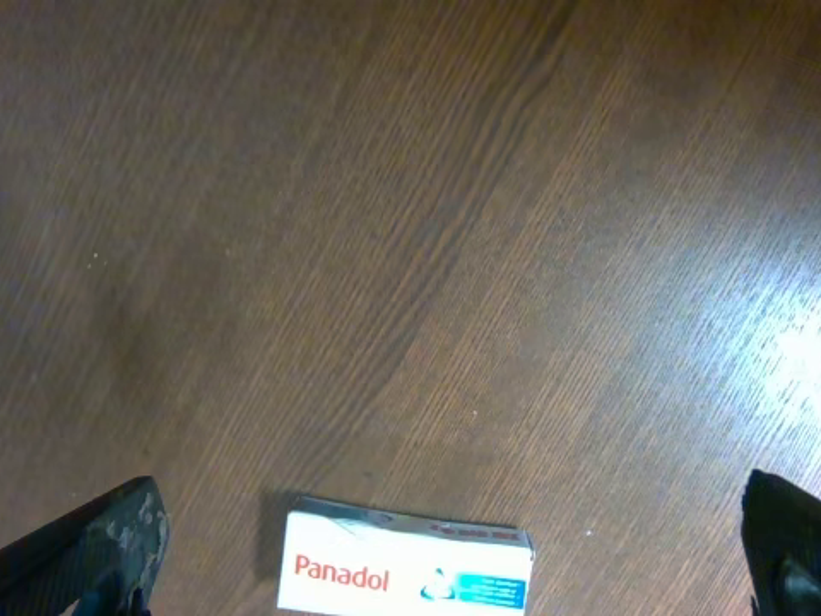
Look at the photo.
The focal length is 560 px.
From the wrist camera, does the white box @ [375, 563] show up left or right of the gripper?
Hmm, left.
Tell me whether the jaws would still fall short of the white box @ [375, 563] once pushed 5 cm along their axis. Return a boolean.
true
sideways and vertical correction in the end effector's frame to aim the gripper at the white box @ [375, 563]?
Go 2.9 cm to the left and 15.4 cm down.
